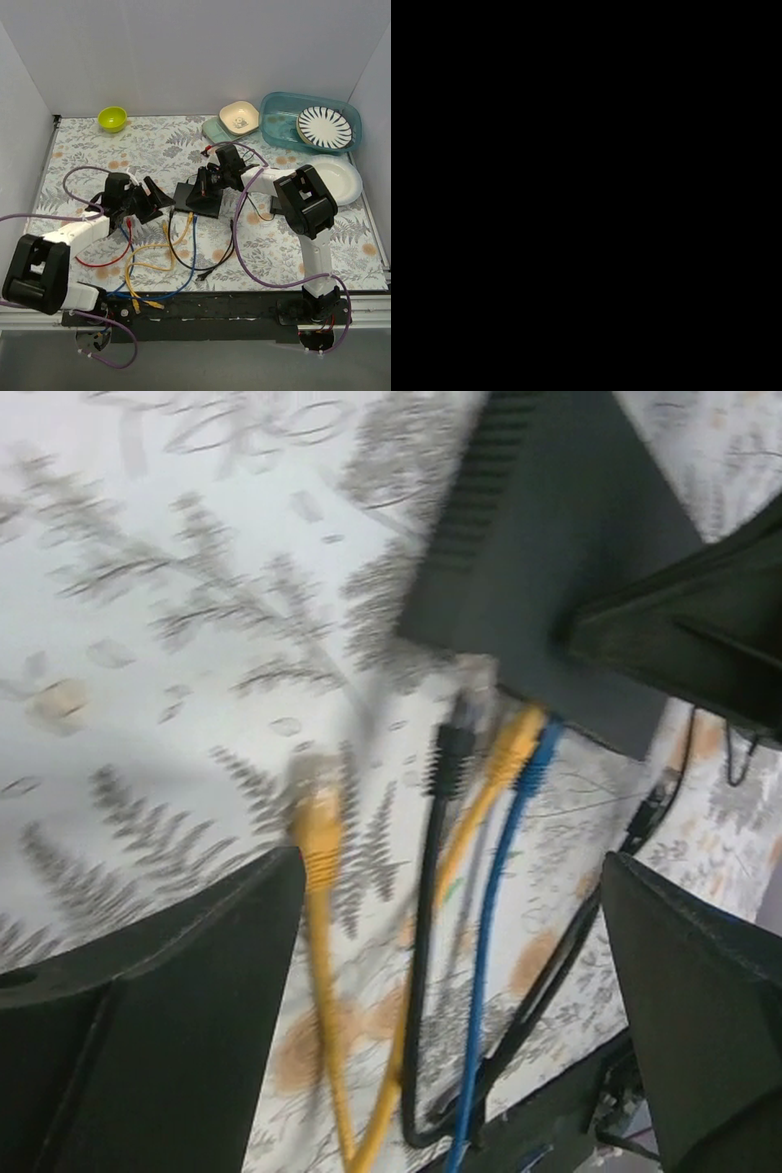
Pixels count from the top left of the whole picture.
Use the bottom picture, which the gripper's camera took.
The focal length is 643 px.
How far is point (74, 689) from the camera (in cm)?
14.0
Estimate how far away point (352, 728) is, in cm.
20.2
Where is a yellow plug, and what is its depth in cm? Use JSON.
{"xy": [510, 739], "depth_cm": 24.3}
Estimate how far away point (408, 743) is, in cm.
22.2
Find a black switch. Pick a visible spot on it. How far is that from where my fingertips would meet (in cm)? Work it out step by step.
Where the fingertips would meet: at (449, 865), depth ≈ 14.9 cm
Black switch: at (550, 536), depth ≈ 20.3 cm
Forward = object depth - fingertip depth = 20.3 - 14.9 = 5.4 cm
Right of the fingertips ≈ 3.2 cm
Down from the fingertips ≈ -9.7 cm
Straight-line distance = √(forward² + right² + down²) = √(5.4² + 3.2² + (-9.7)²) = 11.6 cm
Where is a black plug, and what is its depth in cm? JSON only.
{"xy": [455, 739], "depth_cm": 18.3}
